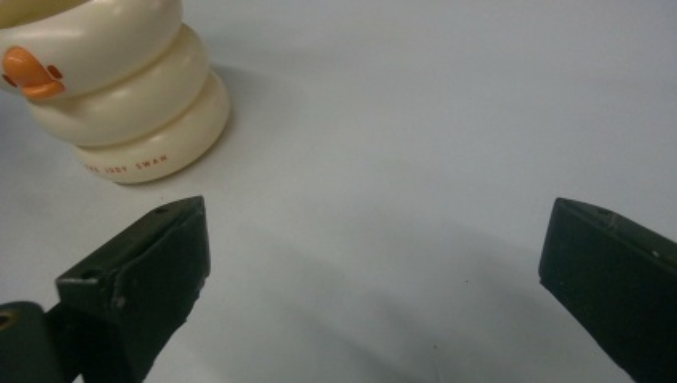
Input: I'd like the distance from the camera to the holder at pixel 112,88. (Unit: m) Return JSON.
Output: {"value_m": 0.169}
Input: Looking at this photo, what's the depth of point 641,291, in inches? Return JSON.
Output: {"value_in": 2.6}
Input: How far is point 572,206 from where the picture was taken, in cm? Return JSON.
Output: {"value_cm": 8.1}
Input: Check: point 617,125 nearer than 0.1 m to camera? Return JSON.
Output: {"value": false}
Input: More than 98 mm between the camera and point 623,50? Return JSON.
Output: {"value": true}
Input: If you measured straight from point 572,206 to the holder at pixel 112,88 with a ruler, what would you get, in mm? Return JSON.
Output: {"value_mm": 195}
